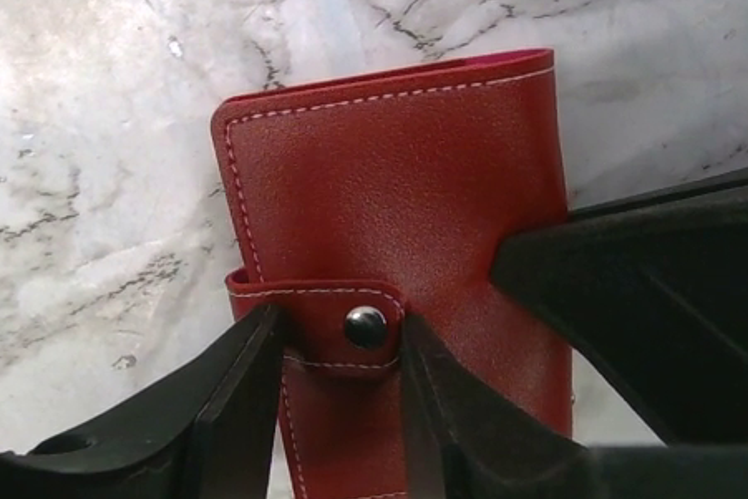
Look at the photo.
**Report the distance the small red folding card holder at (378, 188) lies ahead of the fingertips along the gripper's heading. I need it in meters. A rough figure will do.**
0.02 m along the approach axis.

